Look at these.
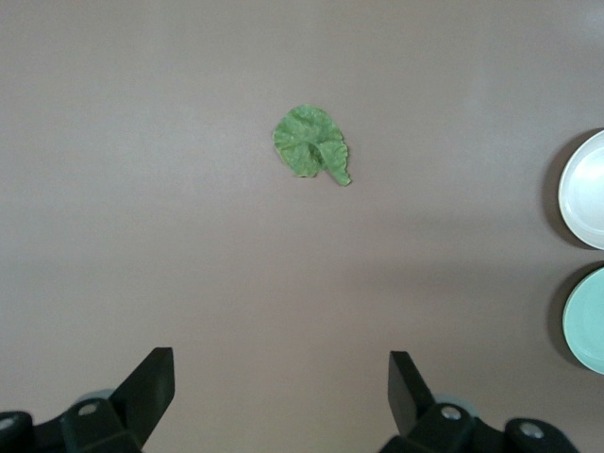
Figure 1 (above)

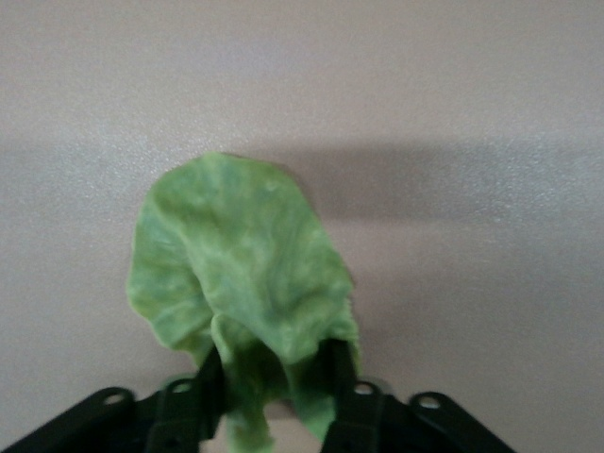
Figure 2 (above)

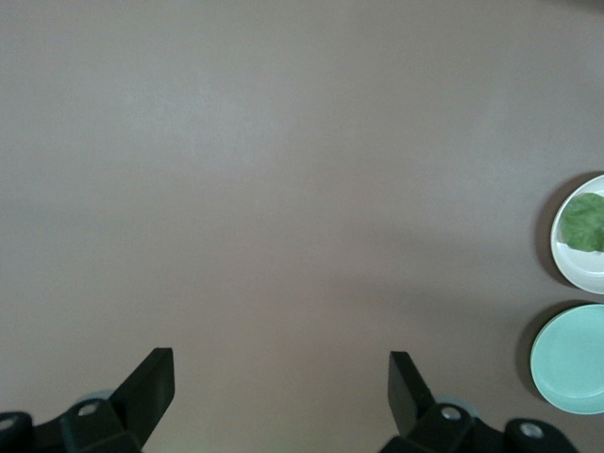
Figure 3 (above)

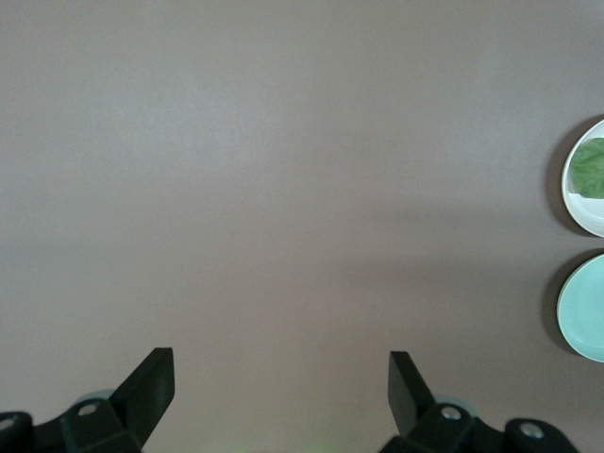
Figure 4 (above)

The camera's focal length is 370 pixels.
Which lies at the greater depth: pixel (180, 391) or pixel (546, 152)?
My answer is pixel (180, 391).
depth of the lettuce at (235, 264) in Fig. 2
That's 4.9 inches.
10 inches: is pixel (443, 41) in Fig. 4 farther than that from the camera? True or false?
True
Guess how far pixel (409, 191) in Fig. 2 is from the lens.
Maybe 5.6 inches.
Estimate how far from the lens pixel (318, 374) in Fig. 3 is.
It's about 25.4 inches away.
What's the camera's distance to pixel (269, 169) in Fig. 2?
Roughly 5.2 inches.
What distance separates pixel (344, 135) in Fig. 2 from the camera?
Maybe 5.5 inches.
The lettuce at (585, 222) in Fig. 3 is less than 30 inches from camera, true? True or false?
True
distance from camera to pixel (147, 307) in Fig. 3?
I'd say 25.0 inches.
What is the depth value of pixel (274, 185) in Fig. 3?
Maybe 23.6 inches.
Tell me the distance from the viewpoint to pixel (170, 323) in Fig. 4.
25.4 inches from the camera.
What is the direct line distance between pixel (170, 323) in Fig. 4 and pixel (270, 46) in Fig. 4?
About 19.4 inches, straight-line.
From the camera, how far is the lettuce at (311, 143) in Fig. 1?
Depth: 23.3 inches.
